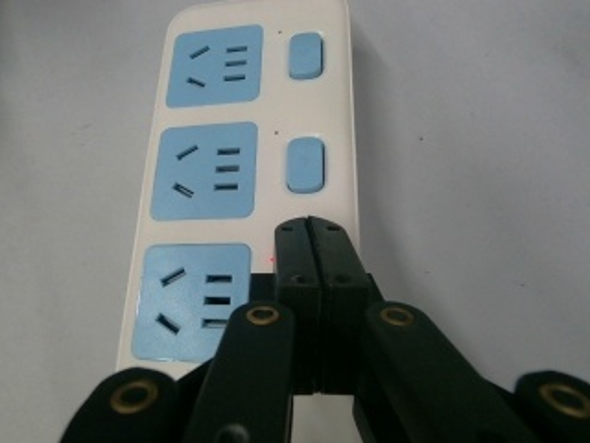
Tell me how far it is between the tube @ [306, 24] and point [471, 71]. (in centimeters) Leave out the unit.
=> can't see any tube
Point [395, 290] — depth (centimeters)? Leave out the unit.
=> 13.7
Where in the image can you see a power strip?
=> [235, 167]
